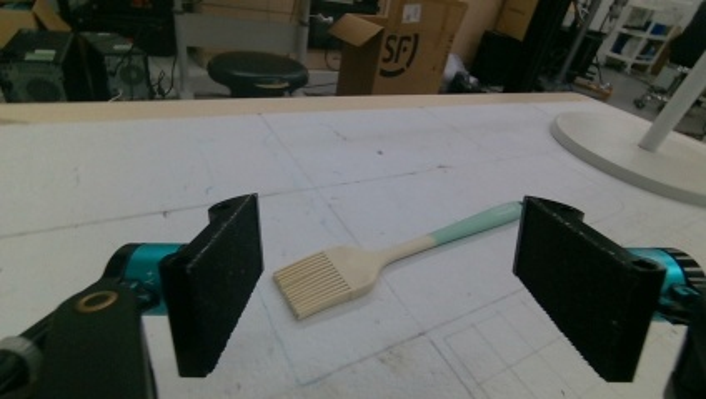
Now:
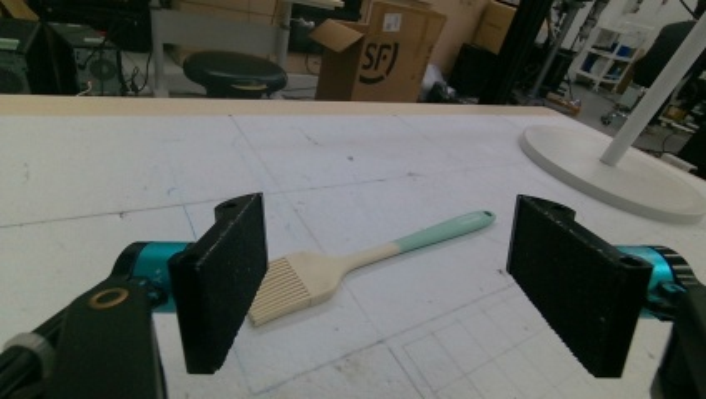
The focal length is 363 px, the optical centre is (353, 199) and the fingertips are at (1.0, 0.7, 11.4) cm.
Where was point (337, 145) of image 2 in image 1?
[365, 140]
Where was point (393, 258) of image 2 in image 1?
[428, 251]
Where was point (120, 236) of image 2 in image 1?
[166, 235]
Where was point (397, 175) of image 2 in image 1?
[427, 168]
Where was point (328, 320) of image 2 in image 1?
[369, 312]
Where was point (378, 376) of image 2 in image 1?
[422, 368]
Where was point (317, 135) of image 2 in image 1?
[345, 130]
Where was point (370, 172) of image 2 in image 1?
[400, 165]
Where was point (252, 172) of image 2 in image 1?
[285, 169]
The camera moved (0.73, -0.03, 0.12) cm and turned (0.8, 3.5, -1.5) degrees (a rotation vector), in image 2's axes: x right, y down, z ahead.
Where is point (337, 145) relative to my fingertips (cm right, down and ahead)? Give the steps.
In image 1: (365, 140)
Lens distortion: small
With the camera's turn undone = (365, 140) rotated by (-0.8, -3.5, 1.5) degrees = (344, 145)
Disparity in x = 344 − 337 = 7 px, too small to triangulate
Estimated depth ≈ 33.7 cm
Right of the camera = (x − centre x) × depth / focal length = (337 − 353) × 33.7 / 363 = -1.5 cm
Down from the camera = (y − centre y) × depth / focal length = (145 − 199) × 33.7 / 363 = -5.0 cm
From the fingertips = (right, down, depth) − fingertips = (-1.5, -5.0, 33.7) − (1.0, 0.7, 11.4) = (-2.5, -5.7, 22.3) cm
Would closing now pinch that exact spot? no
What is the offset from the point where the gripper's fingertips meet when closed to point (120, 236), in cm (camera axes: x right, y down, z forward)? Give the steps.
In image 1: (166, 235)
Lens distortion: small
With the camera's turn undone = (166, 235) rotated by (-0.8, -3.5, 1.5) degrees = (136, 236)
Disparity in x = 136 − 120 = 16 px
Pixels from centre = 136 − 353 = -217 px
Depth = (focal length × move right − pixels from centre × move ahead) / disparity = (363 × 0.73 − (-217) × 0.12) / 16 = (264.99 − (-26.04)) / 16 = 291.03 / 16 = 18.2 cm
Right of the camera = (x − centre x) × depth / focal length = (120 − 353) × 18.2 / 363 = -11.7 cm
Down from the camera = (y − centre y) × depth / focal length = (236 − 199) × 18.2 / 363 = 1.9 cm
From the fingertips = (right, down, depth) − fingertips = (-11.7, 1.9, 18.2) − (1.0, 0.7, 11.4) = (-12.7, 1.2, 6.8) cm
Would closing now pinch that exact spot? no
